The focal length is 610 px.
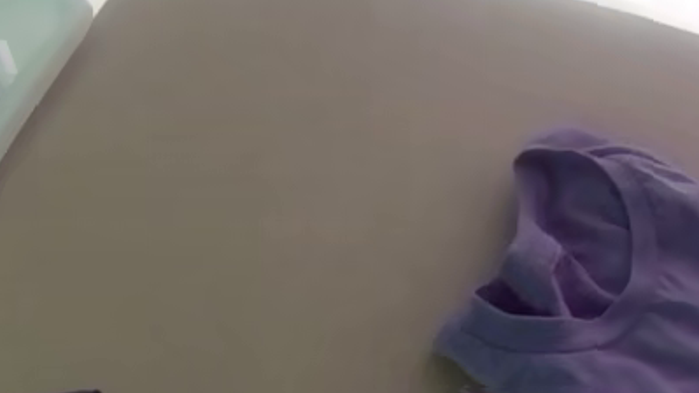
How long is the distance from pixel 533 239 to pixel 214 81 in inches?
8.69

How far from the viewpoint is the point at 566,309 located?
246mm

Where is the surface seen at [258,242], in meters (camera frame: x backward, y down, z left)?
(-0.297, 0.023, 0.045)

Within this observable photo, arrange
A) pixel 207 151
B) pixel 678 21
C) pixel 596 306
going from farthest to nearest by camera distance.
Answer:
pixel 678 21
pixel 207 151
pixel 596 306

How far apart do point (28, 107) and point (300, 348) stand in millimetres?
230

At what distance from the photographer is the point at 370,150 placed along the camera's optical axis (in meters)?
0.34

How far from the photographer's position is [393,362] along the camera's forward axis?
26.1cm

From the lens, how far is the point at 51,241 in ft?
0.95

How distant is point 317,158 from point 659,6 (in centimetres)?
51.5

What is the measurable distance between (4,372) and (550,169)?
291mm

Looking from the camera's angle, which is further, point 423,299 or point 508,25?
point 508,25

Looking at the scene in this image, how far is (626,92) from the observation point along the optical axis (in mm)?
391

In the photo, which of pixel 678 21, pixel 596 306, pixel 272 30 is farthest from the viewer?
pixel 678 21

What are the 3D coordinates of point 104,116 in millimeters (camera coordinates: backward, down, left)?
(-350, -52, 150)

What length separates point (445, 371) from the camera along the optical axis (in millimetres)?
259

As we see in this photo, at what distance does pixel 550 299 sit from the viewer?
243 millimetres

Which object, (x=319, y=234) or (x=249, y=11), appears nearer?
(x=319, y=234)

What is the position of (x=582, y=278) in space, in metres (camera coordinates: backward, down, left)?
(-0.262, 0.035, -0.108)

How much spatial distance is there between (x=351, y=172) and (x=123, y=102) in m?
0.15

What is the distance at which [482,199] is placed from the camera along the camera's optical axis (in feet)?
1.06

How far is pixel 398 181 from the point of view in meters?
0.33

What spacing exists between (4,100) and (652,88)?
1.443 ft

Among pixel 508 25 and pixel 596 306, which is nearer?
pixel 596 306
